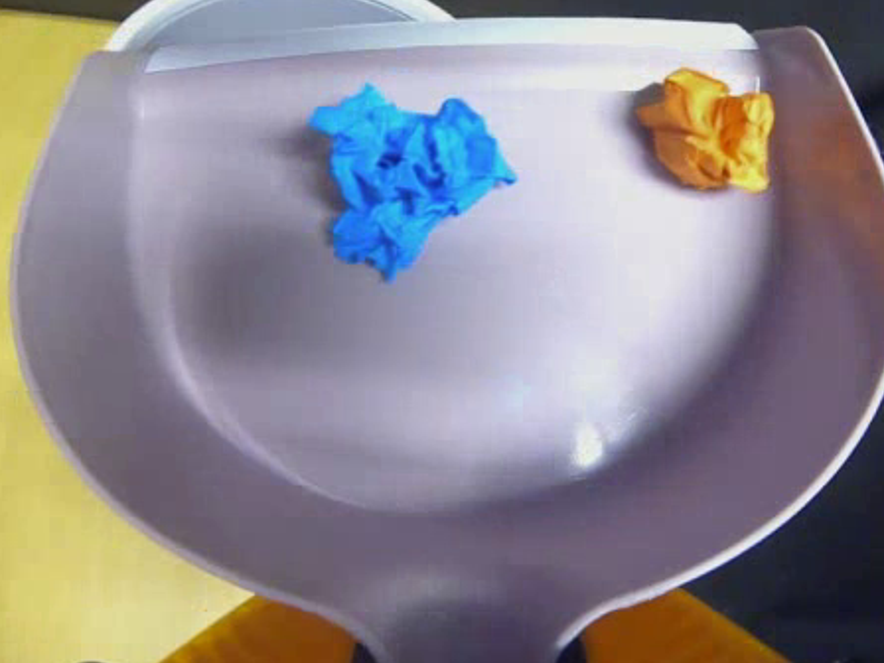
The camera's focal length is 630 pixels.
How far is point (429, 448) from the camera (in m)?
0.149
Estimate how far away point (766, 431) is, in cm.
12.8
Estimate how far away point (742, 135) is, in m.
0.154
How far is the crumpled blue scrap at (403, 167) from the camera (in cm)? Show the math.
Actual span ≈ 4.7 cm
Edge pixels: (332, 207), (485, 121)
Span in the image = √((485 − 332)² + (207 − 121)²) = 176 px
Depth = focal length × actual span / span in the image = 630 × 4.7 / 176 = 16.8 cm
